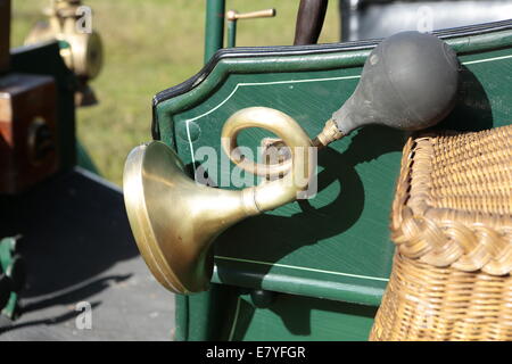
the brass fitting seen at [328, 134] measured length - 0.1 ft
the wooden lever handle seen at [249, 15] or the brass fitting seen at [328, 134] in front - the brass fitting
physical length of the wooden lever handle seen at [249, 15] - 0.2 ft
